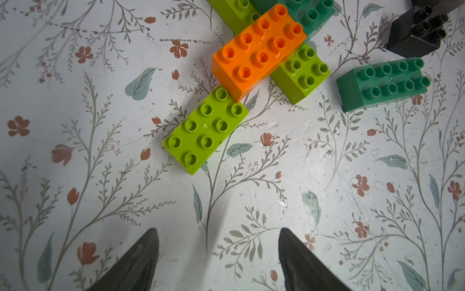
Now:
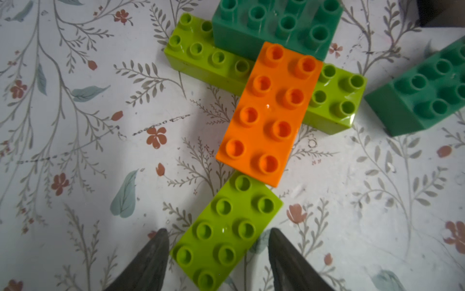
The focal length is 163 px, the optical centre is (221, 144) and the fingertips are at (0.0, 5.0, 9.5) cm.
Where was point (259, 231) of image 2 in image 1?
[231, 128]
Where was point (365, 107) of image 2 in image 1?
[334, 87]
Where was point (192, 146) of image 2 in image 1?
[205, 67]
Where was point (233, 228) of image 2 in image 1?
[213, 124]
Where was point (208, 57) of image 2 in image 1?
[236, 0]
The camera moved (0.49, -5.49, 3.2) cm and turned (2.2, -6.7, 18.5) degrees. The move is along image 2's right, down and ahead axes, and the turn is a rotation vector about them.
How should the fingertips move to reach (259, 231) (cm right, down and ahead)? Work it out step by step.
Same point in image 1: (231, 128)
Lens distortion: small
Without the rotation = (231, 128) rotated by (-2.2, 6.7, -18.5) degrees = (245, 129)
Parallax in y = 129 - 231 = -102 px
Pixels from centre = 129 - 144 = -15 px
Depth = (focal length · move down - pixels from centre · move ahead) / parallax = (163 · (-5.49) - (-15) · 3.2) / (-102) = (-894.87 - (-48)) / (-102) = -846.87 / (-102) = 8.3 cm
Right of the camera ≈ 2.0 cm
Down from the camera ≈ 4.2 cm
From the fingertips = (right, down, depth) - fingertips = (2.0, 4.2, 8.3) - (0.0, 5.0, 9.5) = (2.0, -0.8, -1.2) cm
Would closing now pinch that exact spot? maybe
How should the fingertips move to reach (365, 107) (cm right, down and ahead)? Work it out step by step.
Same point in image 1: (334, 87)
Lens distortion: small
Without the rotation = (334, 87) rotated by (-2.2, 6.7, -18.5) degrees = (336, 51)
Parallax in y = 51 - 107 = -56 px
Pixels from centre = 51 - 144 = -93 px
Depth = (focal length · move down - pixels from centre · move ahead) / parallax = (163 · (-5.49) - (-93) · 3.2) / (-56) = (-894.87 - (-297.6)) / (-56) = -597.27 / (-56) = 10.7 cm
Right of the camera = (x - centre x) · depth / focal length = (365 - 221) · 10.7 / 163 = 9.5 cm
Down from the camera = (y - centre y) · depth / focal length = (107 - 144) · 10.7 / 163 = -2.4 cm
From the fingertips = (right, down, depth) - fingertips = (9.5, -2.4, 10.7) - (0.0, 5.0, 9.5) = (9.5, -7.4, 1.2) cm
Would closing now pinch that exact spot? no
